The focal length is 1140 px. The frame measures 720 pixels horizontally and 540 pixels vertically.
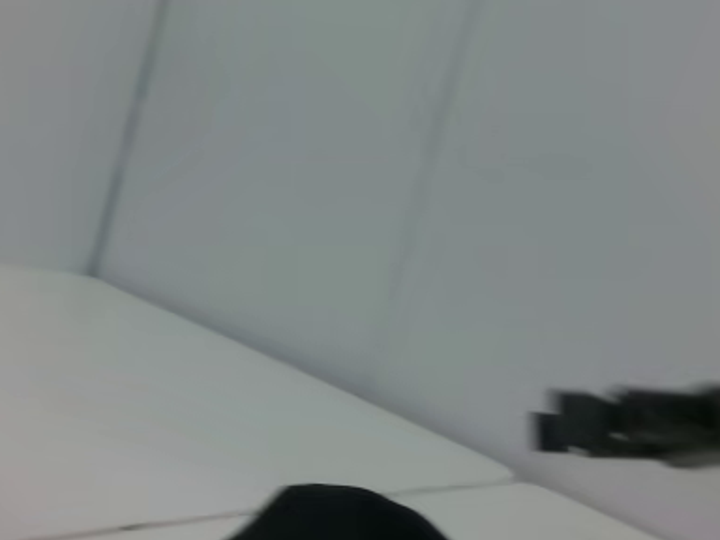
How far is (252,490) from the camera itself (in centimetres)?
70.5

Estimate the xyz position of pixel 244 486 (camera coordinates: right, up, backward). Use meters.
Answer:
(-0.071, -0.134, -0.709)

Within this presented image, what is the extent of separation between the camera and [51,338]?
2.984 ft

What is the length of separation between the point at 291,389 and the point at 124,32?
1.433 feet

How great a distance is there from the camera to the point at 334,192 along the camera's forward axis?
1.089 meters

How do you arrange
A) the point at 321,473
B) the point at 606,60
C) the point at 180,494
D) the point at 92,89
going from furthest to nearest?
the point at 92,89
the point at 606,60
the point at 321,473
the point at 180,494

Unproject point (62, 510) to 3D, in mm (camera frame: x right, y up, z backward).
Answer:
(-150, -122, -575)

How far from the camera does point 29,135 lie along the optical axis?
1.121 meters

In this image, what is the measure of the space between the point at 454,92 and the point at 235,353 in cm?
31.7

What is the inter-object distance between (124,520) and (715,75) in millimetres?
584

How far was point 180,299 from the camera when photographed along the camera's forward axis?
1.178 metres

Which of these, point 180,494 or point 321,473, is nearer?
point 180,494

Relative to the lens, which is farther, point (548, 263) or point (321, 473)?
point (548, 263)

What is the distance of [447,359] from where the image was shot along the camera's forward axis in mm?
1021

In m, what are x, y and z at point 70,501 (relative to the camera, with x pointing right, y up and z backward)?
(-0.150, -0.120, -0.589)

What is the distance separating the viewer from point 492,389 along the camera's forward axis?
998 mm

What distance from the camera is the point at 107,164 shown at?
121.1cm

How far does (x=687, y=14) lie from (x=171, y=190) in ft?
1.768

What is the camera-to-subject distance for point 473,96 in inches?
40.16

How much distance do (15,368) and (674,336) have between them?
502 mm

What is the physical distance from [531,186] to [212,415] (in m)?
0.344

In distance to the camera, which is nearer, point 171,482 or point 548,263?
point 171,482

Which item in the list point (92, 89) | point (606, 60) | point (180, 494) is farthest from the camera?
point (92, 89)
